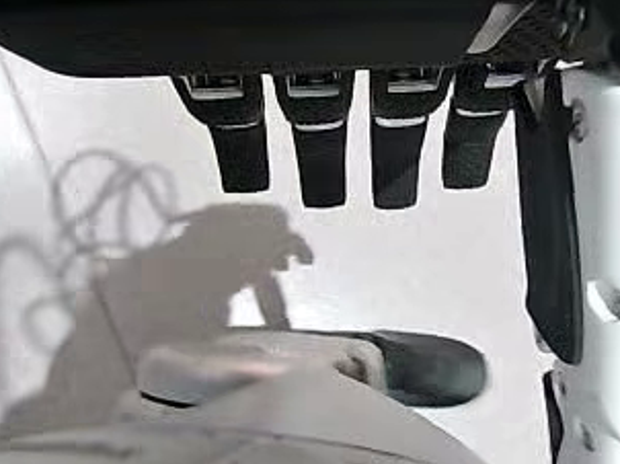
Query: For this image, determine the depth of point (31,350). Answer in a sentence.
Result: Relative to the camera, point (31,350) sits at a depth of 49.9 centimeters.
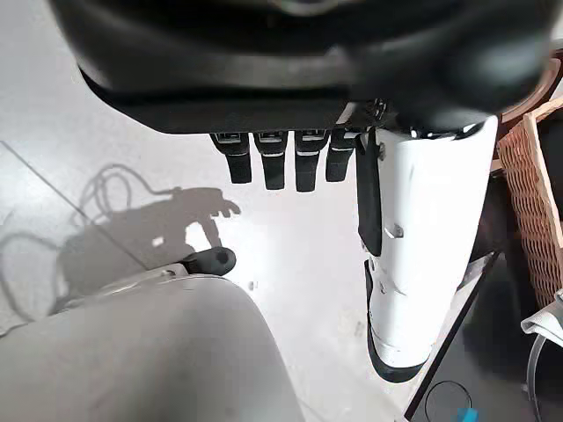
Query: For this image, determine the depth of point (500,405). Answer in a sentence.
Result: Relative to the camera, point (500,405) sits at a depth of 44.0 centimeters.
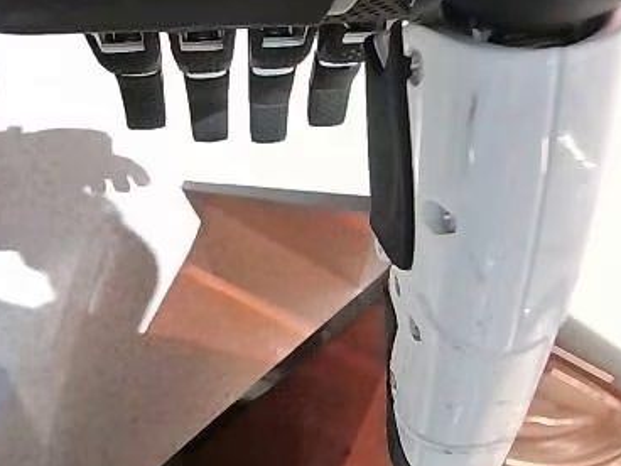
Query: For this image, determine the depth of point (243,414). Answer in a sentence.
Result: Relative to the camera, point (243,414) sits at a depth of 28.2 centimeters.
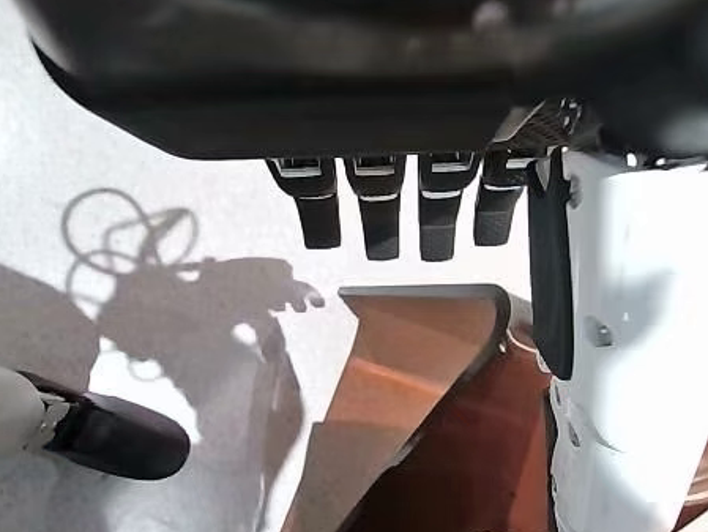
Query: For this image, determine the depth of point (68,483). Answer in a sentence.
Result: Relative to the camera, point (68,483) sits at a depth of 48.4 centimeters.
